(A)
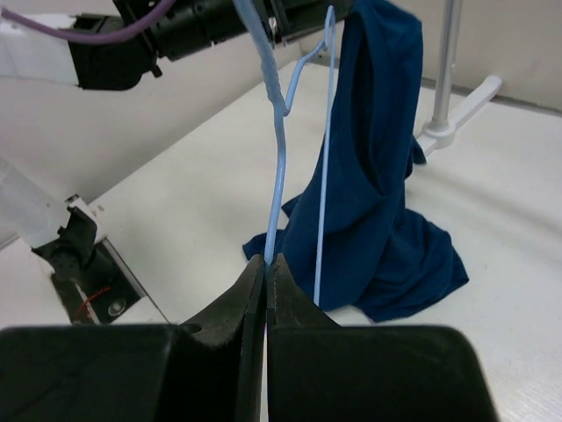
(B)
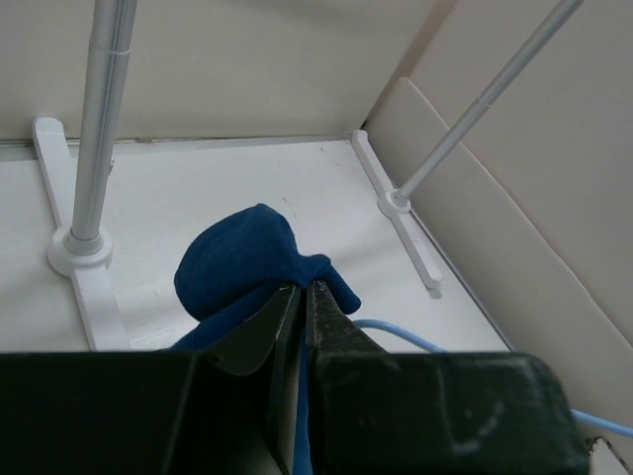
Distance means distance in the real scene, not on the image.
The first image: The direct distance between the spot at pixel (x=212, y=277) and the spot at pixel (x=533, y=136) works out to 23.2 inches.
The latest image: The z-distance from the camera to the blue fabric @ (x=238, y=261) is 6.5 inches.
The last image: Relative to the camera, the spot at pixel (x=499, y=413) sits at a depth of 1.2 inches.
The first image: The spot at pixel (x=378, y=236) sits 16.5 inches from the camera.
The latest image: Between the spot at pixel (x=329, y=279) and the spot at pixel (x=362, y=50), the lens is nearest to the spot at pixel (x=329, y=279).
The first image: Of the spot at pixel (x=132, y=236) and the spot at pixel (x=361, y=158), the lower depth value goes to the spot at pixel (x=361, y=158).
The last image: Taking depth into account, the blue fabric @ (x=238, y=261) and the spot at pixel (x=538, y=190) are 25.3 inches apart.
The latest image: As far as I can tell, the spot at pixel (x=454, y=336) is 24.7 inches from the camera.
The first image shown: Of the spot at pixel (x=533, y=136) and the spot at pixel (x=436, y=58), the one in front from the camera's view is the spot at pixel (x=533, y=136).
